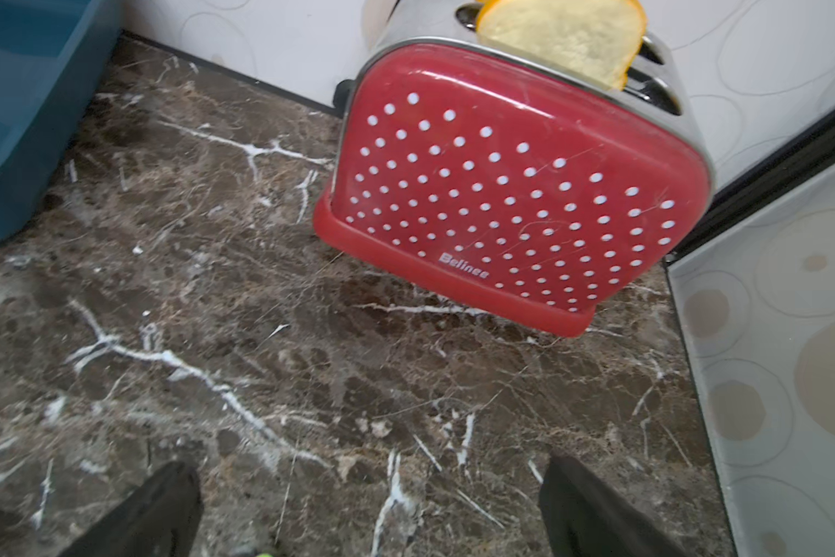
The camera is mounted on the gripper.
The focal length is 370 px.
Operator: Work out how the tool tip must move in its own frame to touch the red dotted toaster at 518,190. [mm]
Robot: right 96 millimeters, up 20 millimeters, forward 179 millimeters
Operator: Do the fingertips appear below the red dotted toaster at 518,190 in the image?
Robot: yes
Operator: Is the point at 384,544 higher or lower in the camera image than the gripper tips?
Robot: lower
